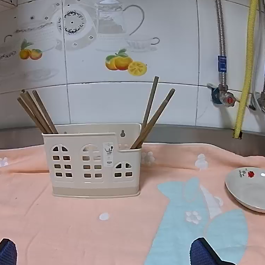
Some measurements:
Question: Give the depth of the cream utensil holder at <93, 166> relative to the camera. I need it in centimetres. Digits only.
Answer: 41.6

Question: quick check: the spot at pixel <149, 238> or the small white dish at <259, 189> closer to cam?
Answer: spot at pixel <149, 238>

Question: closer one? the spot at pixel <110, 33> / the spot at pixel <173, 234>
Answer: spot at pixel <173, 234>

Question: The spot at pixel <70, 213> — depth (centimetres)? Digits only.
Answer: 38.2

